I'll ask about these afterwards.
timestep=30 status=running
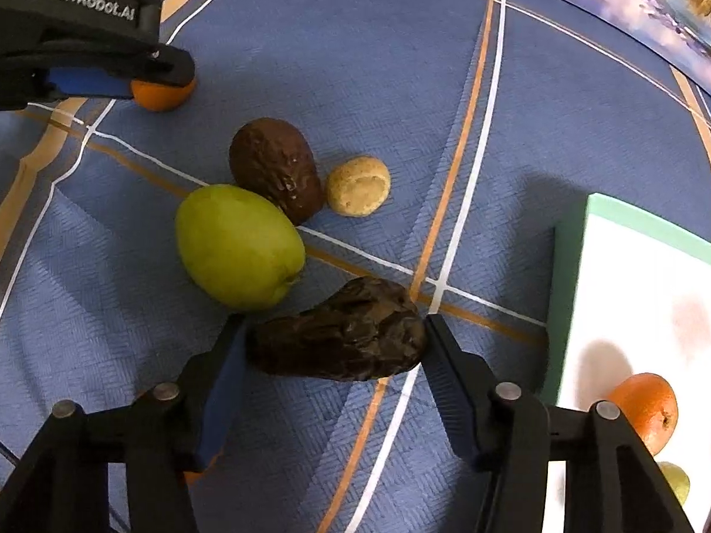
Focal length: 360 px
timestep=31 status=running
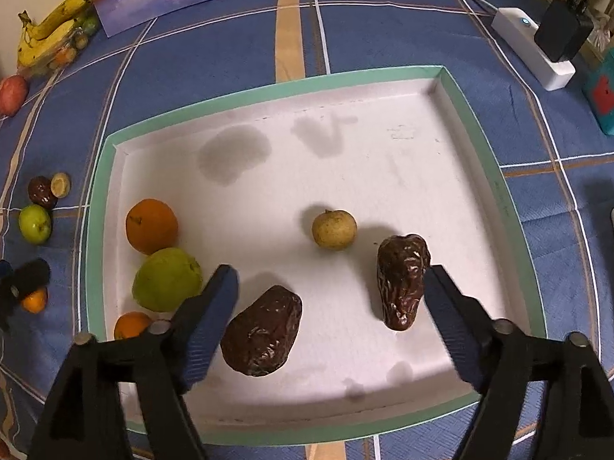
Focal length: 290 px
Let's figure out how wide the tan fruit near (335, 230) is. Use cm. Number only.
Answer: 2.6
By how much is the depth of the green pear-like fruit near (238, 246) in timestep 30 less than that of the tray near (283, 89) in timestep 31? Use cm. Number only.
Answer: 9.1
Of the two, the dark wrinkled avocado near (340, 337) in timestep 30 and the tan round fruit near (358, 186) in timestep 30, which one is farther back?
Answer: tan round fruit
